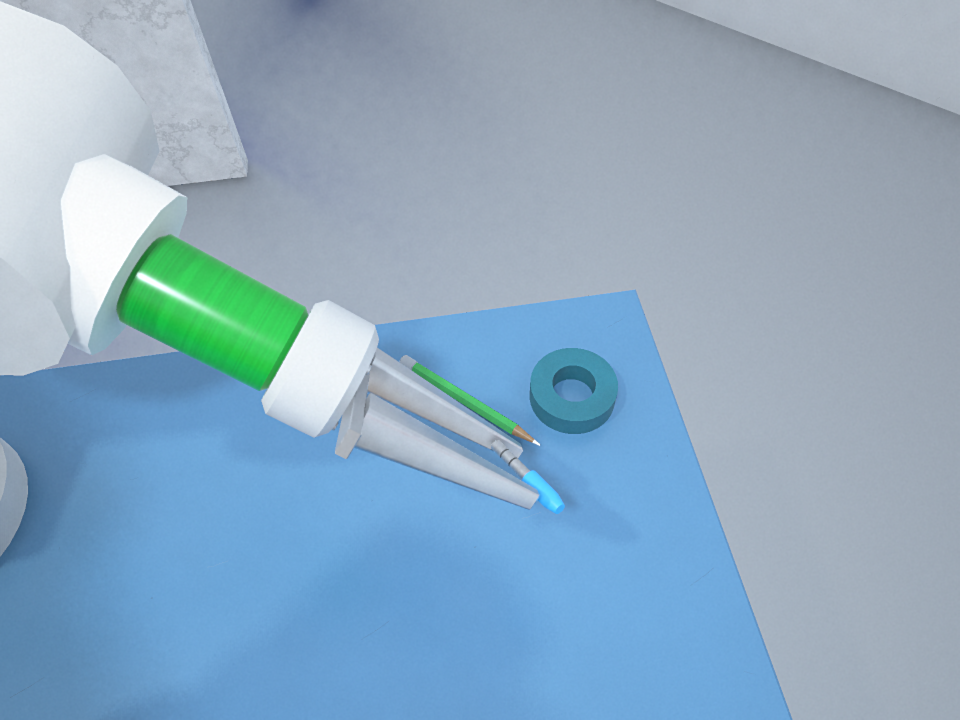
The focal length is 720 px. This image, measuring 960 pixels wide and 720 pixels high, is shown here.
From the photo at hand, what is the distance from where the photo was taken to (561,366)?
0.542 metres

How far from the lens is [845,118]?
7.000ft

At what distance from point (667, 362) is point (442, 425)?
1.334m

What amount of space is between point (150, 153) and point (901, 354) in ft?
5.632

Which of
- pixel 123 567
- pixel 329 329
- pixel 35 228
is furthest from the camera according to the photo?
pixel 123 567

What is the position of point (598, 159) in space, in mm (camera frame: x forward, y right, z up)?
(2055, 337, 570)

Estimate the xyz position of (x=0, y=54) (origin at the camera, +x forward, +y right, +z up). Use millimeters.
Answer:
(290, -192, 122)

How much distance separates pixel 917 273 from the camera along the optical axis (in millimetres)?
1786

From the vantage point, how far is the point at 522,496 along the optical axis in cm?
35.0

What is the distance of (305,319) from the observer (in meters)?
0.340

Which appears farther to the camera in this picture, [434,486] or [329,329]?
[434,486]

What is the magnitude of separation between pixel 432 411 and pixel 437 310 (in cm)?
137.3

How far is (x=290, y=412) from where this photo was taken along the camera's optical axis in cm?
33.1

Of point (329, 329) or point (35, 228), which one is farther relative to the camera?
point (329, 329)

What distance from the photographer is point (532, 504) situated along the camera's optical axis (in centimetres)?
35.4

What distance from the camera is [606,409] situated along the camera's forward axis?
520mm

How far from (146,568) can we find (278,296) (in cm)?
25.5
